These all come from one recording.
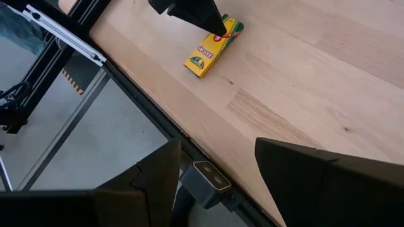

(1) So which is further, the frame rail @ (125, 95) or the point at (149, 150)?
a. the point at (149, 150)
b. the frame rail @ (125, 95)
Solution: a
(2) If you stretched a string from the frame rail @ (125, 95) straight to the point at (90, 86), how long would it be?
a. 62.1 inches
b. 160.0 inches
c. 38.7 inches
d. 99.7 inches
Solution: a
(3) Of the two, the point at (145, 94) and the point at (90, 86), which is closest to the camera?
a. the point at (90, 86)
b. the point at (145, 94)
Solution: b
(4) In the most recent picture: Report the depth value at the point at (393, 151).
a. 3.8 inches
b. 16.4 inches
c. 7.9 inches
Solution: c
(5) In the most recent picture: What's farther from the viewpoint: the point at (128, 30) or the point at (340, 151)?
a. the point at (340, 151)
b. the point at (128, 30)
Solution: b
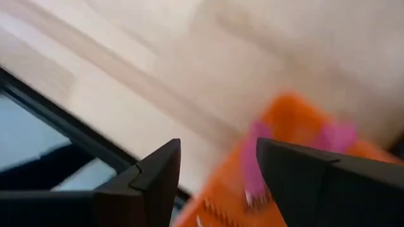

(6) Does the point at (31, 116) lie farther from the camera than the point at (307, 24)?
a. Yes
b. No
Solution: a
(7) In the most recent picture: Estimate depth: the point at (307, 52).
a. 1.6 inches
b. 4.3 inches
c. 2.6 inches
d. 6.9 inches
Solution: d
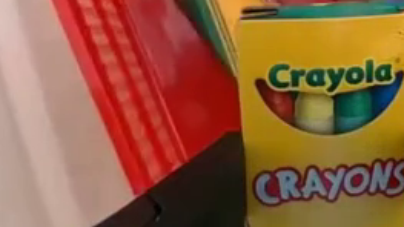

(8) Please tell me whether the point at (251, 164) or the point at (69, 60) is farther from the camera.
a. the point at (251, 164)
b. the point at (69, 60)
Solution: b
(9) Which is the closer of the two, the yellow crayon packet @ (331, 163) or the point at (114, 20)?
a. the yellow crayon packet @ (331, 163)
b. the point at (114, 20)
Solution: a
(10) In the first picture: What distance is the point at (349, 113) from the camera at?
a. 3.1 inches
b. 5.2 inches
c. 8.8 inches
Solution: c
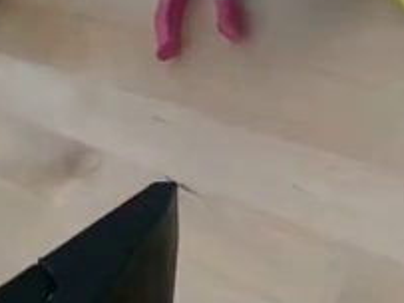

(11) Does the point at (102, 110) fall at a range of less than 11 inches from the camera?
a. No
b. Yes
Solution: a
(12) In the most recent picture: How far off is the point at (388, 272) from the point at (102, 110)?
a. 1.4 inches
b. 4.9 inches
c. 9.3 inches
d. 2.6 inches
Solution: c
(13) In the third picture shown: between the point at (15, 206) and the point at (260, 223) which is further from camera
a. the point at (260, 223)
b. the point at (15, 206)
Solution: b
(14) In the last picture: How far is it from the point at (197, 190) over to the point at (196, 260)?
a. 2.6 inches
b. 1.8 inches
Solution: b
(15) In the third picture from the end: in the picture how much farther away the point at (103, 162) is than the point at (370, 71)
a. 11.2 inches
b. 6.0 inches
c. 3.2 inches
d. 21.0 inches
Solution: c
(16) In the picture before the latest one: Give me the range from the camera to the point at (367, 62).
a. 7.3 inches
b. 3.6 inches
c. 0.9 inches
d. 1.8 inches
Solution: b
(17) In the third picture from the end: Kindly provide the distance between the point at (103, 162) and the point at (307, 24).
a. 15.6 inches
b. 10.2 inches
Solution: b
